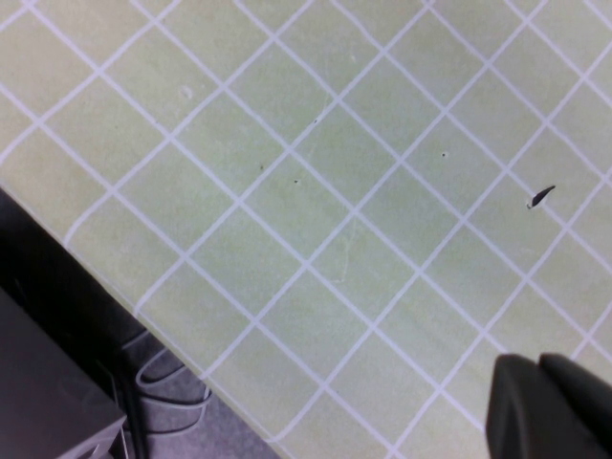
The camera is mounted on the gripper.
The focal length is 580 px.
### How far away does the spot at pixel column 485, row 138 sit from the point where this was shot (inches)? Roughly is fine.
13 in from the camera.

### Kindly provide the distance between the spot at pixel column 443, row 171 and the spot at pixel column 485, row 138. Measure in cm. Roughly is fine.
3 cm

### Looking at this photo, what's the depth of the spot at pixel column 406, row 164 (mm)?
Maybe 327 mm.

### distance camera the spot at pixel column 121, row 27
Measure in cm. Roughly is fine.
31 cm or so.

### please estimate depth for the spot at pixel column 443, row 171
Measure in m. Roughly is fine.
About 0.33 m from the camera.

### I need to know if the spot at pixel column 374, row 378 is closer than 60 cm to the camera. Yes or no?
Yes

